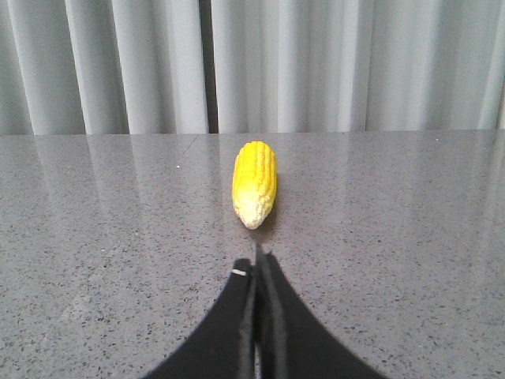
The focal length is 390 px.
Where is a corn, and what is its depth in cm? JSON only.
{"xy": [255, 174], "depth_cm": 38.8}
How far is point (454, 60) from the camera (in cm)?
68.8
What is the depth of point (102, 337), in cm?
24.2
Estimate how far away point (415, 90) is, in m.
0.694
